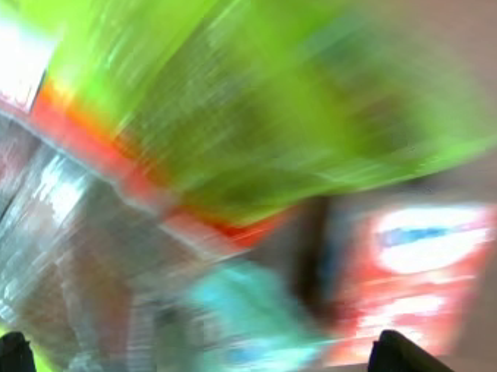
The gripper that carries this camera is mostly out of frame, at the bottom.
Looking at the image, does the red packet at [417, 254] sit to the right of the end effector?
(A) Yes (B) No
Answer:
(A)
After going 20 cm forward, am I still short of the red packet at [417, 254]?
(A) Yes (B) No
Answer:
(B)
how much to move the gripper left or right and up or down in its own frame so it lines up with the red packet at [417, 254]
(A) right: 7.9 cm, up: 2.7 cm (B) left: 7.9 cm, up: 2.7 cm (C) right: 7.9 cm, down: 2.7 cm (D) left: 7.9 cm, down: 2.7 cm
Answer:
(C)
